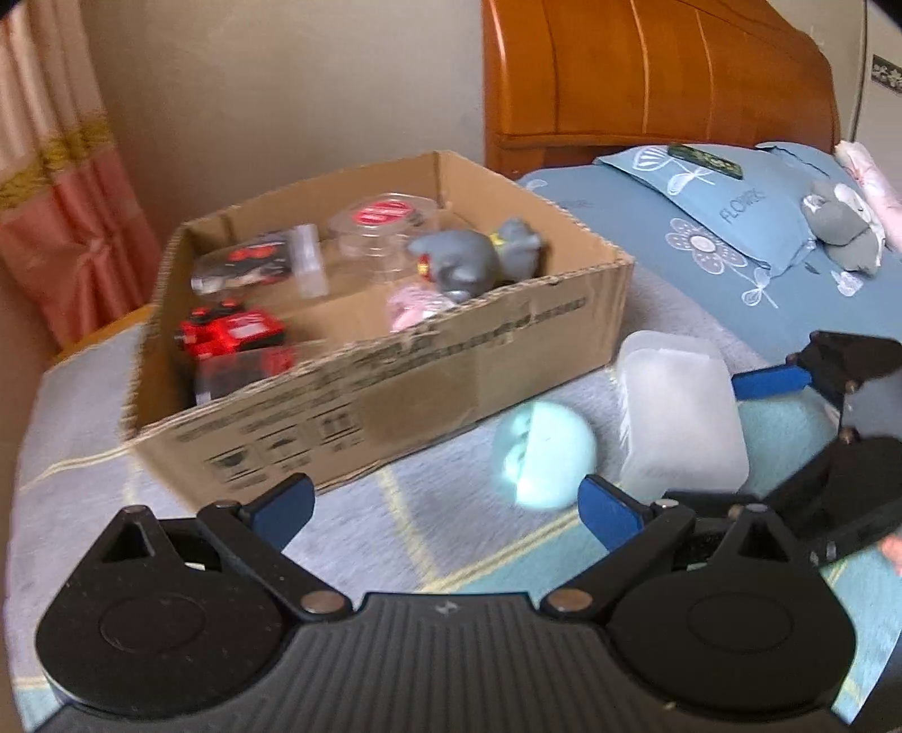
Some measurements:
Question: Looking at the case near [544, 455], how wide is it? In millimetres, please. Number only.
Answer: 51

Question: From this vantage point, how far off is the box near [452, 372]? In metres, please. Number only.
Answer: 0.186

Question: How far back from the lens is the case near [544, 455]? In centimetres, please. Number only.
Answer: 18.7

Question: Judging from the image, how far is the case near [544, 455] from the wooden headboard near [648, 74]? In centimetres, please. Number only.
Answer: 95.4

